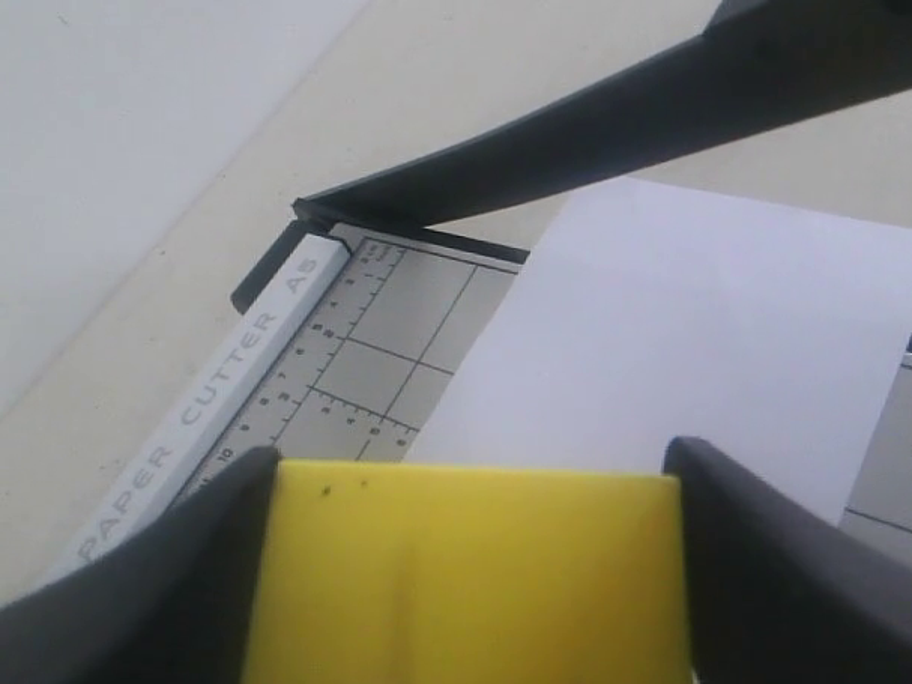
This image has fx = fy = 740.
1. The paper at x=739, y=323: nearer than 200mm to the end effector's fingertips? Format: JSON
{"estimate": true}
